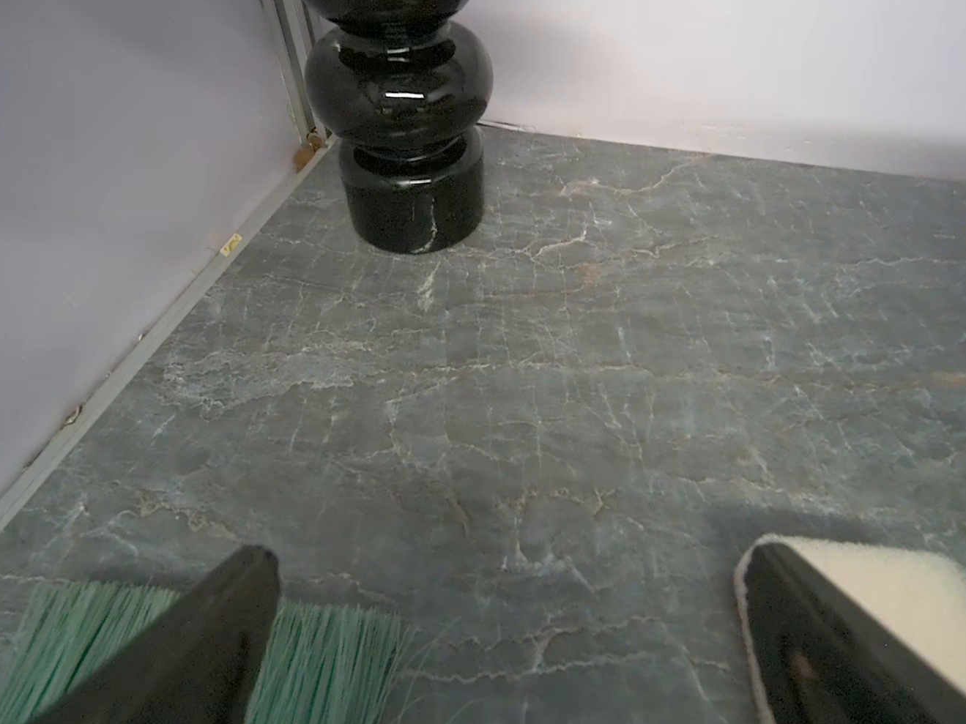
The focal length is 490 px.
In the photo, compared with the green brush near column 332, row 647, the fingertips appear higher.
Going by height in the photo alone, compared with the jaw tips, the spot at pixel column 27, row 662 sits lower.
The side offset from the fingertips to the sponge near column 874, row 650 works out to 4.9 centimetres to the right.
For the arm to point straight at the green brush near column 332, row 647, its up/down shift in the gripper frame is 9.4 centimetres down.
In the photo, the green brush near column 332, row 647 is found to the left of the gripper.
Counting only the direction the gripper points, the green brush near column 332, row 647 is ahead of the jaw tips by 3.8 centimetres.
